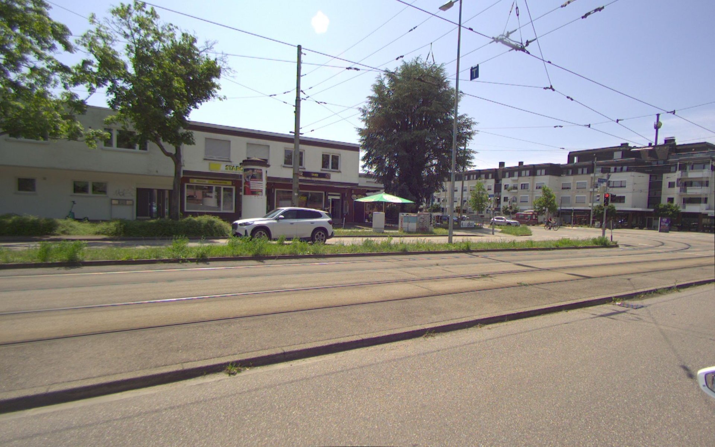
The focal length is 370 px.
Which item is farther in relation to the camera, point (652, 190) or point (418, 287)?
point (652, 190)

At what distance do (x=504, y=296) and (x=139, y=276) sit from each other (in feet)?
23.7

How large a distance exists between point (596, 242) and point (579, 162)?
63.8 m

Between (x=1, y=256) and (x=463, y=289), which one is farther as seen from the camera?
(x=1, y=256)

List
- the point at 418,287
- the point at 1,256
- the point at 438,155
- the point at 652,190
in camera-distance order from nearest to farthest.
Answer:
the point at 418,287, the point at 1,256, the point at 438,155, the point at 652,190

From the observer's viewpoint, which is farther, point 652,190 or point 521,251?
point 652,190

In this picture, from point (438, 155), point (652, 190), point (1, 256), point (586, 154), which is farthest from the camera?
point (586, 154)

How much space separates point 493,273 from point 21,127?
22040mm

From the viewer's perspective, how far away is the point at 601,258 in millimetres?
13678

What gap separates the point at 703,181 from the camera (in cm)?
6215

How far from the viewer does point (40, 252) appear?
8.37 m

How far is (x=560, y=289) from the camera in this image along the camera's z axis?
7.58 meters

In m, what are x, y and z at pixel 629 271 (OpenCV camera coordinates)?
(7.86, 1.27, 10.69)

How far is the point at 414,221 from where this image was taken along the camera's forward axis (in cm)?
2824

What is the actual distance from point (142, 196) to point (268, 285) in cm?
2350

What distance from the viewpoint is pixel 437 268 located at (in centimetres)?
992

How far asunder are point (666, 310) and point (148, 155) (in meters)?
26.7

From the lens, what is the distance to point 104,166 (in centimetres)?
2279

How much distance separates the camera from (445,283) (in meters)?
7.86

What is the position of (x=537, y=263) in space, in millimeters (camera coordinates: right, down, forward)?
(5654, 1137, 11715)

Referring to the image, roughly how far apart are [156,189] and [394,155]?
28.1m

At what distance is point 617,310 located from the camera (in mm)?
6538

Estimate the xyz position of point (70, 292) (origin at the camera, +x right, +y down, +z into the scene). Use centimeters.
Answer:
(-468, 104, 593)
